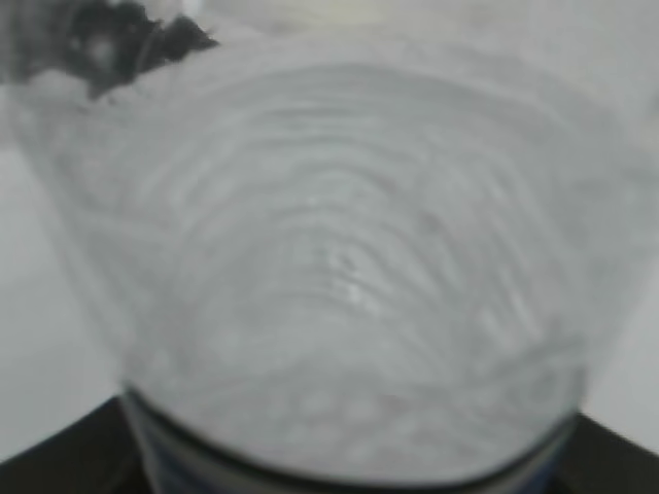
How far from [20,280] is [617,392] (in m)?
0.348

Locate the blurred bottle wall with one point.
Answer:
[341, 279]

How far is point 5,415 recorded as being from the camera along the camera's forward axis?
9.61 inches

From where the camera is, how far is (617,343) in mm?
271

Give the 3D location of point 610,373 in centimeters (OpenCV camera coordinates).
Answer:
(14.0, 7.3, 25.6)

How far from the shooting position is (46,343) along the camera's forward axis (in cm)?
28.0

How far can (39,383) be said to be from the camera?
0.848 feet

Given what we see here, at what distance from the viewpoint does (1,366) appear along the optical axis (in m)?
0.268

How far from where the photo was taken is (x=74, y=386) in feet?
0.843

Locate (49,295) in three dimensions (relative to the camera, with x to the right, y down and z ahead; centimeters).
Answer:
(-17.2, 4.1, 31.1)

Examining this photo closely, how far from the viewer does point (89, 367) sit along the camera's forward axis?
26.6 cm

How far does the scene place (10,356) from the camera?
274 mm
